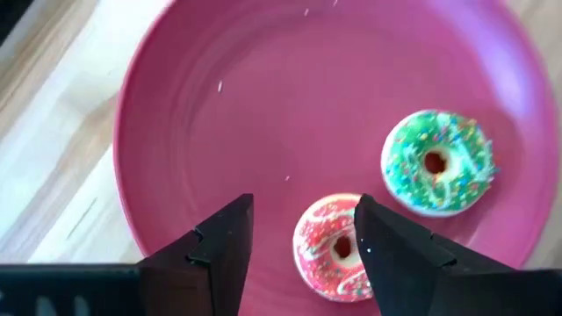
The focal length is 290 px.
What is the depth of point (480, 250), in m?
0.13
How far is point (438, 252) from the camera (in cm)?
6.4
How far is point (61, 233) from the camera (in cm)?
16.0
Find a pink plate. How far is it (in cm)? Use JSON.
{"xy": [274, 86], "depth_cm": 15.5}
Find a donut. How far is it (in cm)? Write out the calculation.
Pixel: (437, 166)
Endpoints: (398, 201), (476, 123)
Apparent size = √((476 − 398)² + (201 − 123)²) = 110 px
Real size ≈ 5.1 cm
Depth = focal length × real size ÷ apparent size = 290 × 5.1 ÷ 110 = 13.4 cm
